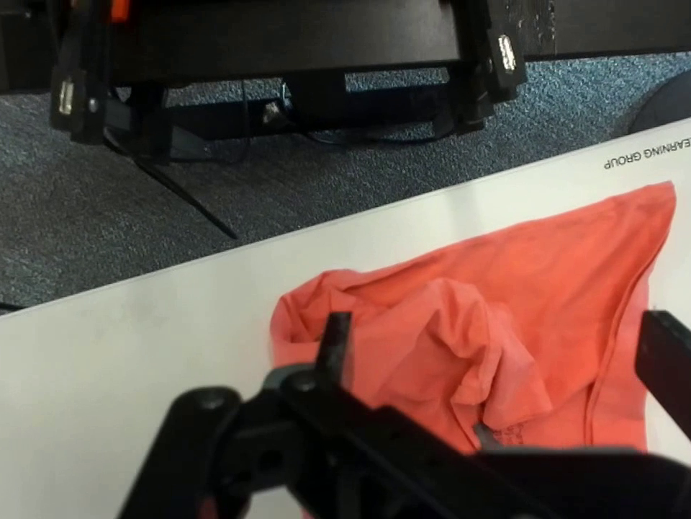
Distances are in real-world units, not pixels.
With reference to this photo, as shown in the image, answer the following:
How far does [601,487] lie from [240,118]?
3.616ft

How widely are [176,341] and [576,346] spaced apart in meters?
0.308

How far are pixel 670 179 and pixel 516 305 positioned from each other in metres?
0.152

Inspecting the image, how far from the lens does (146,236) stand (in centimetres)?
119.9

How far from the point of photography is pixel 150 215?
1.194 metres

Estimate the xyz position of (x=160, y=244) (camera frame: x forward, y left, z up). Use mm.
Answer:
(1200, 402, 34)

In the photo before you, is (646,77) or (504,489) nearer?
(504,489)

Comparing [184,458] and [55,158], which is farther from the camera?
[55,158]

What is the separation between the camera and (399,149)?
1133 mm

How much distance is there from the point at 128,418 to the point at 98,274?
34.36 inches

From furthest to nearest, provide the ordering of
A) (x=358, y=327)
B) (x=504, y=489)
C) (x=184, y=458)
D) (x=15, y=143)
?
1. (x=15, y=143)
2. (x=358, y=327)
3. (x=184, y=458)
4. (x=504, y=489)

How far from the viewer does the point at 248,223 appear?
3.896 feet

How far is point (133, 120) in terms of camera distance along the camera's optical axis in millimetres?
370

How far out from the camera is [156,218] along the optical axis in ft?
3.917

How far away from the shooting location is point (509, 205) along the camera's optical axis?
0.389 meters

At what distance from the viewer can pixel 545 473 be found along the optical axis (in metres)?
0.087

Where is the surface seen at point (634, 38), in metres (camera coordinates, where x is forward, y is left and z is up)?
(0.316, -0.180, 0.138)

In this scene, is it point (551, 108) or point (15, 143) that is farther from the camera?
point (15, 143)

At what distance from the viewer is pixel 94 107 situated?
30.6cm

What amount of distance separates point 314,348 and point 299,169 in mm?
852

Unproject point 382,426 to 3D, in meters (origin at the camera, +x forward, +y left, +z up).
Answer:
(0.093, -0.007, -0.029)

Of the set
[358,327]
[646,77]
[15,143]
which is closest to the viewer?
[358,327]
